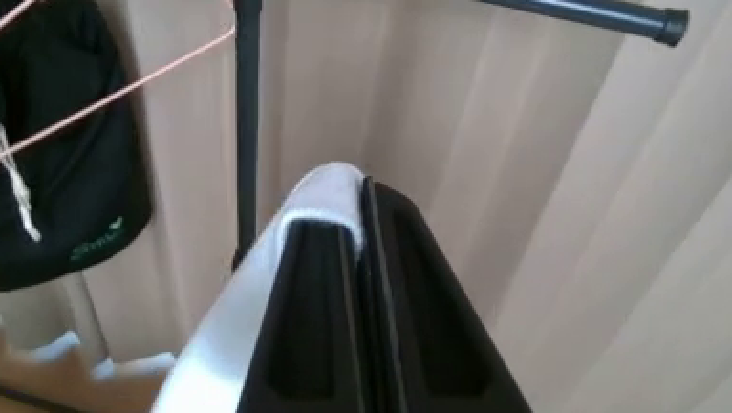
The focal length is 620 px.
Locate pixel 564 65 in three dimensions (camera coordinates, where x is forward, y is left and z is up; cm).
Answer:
(74.8, -22.7, 16.1)

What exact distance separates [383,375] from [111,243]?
942 mm

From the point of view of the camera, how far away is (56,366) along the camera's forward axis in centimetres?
142.4

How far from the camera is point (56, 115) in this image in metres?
0.73

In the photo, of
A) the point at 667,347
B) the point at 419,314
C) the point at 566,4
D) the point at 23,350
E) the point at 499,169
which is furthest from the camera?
the point at 23,350

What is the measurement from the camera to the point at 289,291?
4.20 inches

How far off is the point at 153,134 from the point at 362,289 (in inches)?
34.52

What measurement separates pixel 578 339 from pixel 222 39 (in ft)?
2.46

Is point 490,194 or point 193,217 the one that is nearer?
point 490,194

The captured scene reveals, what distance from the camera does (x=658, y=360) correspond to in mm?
1068

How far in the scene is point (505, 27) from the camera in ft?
2.41

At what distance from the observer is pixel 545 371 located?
1.17 metres

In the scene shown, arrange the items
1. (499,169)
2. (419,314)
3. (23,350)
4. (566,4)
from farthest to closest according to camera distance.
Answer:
(23,350) > (499,169) > (566,4) > (419,314)

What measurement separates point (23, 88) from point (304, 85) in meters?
0.34

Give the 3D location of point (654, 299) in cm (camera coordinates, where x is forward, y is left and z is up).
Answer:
(97.0, -43.0, -14.0)

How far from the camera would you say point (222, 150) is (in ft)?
3.33

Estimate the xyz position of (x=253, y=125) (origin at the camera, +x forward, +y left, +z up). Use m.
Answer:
(0.574, 0.104, 0.074)

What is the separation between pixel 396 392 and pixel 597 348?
109.0cm

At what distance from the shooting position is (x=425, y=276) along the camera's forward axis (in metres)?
0.12

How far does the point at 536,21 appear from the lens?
72.3 cm

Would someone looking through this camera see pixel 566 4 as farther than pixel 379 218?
Yes

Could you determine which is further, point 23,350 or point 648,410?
point 23,350

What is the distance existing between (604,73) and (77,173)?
673mm
